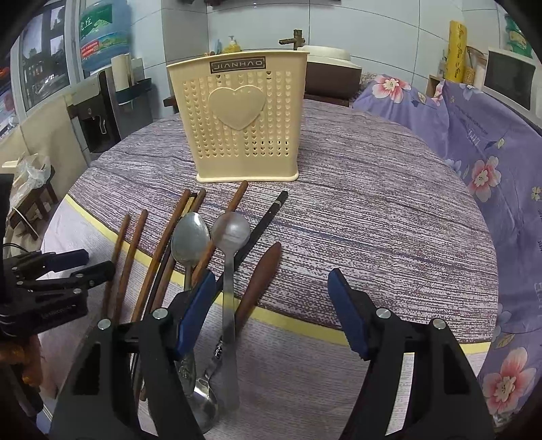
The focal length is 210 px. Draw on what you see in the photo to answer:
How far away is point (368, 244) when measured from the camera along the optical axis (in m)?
0.18

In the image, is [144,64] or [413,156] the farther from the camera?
[144,64]

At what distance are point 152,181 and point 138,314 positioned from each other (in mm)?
198

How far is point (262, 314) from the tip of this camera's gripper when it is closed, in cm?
3.9

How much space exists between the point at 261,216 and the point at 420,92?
75.5cm

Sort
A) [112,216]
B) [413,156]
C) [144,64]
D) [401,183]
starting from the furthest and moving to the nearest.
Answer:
[144,64] → [413,156] → [401,183] → [112,216]

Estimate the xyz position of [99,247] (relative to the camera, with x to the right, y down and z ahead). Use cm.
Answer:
(-20.3, 3.4, 18.3)

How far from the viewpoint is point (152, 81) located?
0.73 meters

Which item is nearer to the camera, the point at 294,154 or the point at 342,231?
the point at 342,231

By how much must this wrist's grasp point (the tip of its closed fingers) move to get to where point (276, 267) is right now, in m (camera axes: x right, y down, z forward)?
(0.003, 0.004, 0.036)

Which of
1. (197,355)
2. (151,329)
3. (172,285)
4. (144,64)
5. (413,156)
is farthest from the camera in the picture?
(144,64)

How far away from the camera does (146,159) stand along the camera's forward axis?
1.034 feet

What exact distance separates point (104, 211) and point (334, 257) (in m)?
0.30

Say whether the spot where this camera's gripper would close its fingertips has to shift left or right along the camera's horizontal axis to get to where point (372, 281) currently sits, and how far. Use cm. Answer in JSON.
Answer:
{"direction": "right", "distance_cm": 8.4}

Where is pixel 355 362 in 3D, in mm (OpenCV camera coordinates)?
(59, 102, 112)

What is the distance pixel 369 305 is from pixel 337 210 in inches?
5.88

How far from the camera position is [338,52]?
48.6 cm

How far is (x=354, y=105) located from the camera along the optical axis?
59.9cm

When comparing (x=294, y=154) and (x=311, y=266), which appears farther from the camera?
(x=294, y=154)

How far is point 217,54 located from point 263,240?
1.25 meters

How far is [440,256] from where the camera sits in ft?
0.55

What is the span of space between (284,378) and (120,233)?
223 mm

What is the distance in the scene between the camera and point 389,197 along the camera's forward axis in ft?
0.75

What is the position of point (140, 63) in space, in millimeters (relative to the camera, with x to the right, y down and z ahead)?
(-647, -763, 651)

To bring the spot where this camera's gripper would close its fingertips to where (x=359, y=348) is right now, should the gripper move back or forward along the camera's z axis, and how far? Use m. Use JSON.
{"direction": "back", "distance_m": 0.066}

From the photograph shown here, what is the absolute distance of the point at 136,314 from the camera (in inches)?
5.23

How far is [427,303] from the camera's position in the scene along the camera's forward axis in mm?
134
